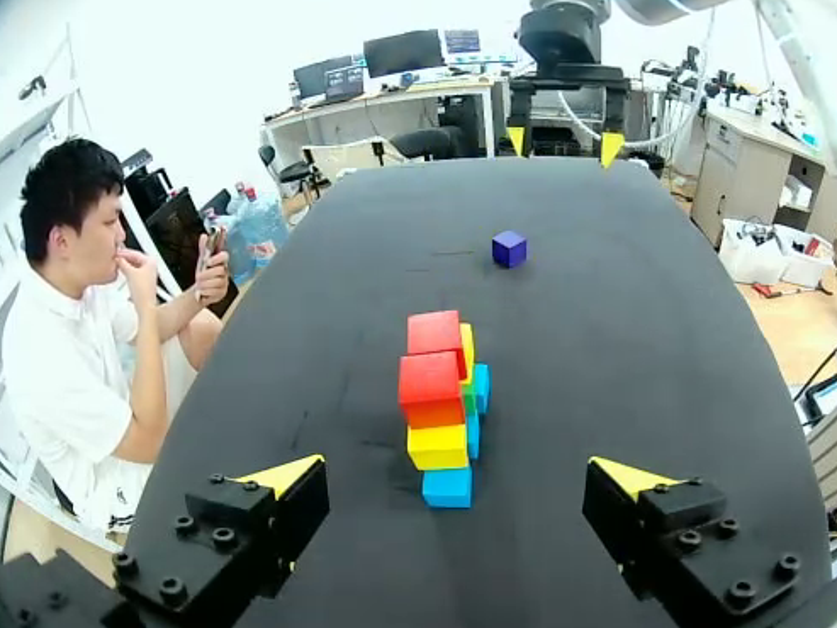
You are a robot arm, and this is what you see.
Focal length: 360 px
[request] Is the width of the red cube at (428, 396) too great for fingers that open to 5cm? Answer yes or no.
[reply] no
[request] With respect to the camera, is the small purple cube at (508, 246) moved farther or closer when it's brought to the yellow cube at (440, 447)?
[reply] closer
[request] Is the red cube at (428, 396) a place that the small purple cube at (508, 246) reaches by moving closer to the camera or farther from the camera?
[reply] closer
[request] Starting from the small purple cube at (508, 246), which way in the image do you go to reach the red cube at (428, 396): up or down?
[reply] down
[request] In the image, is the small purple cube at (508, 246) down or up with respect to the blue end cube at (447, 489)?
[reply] up
